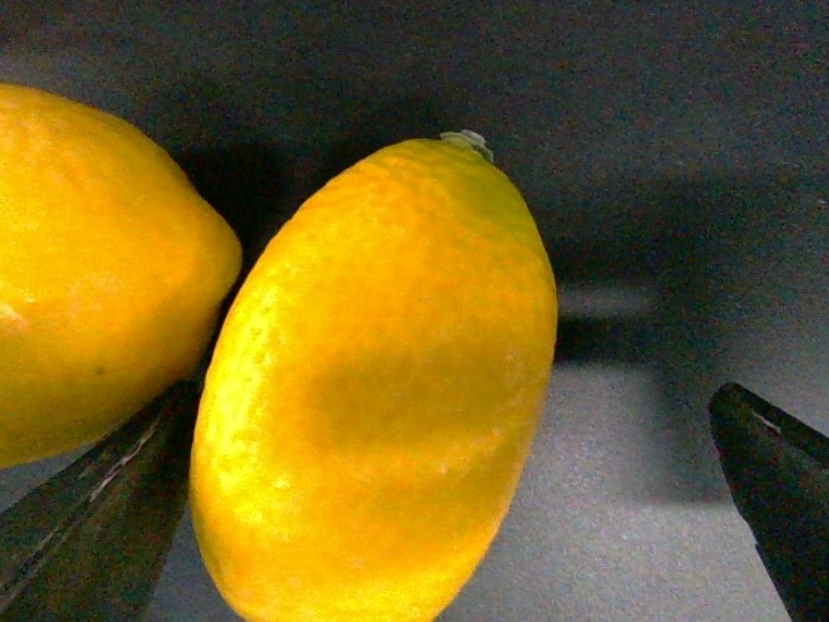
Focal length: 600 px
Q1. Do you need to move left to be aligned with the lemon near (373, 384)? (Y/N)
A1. Y

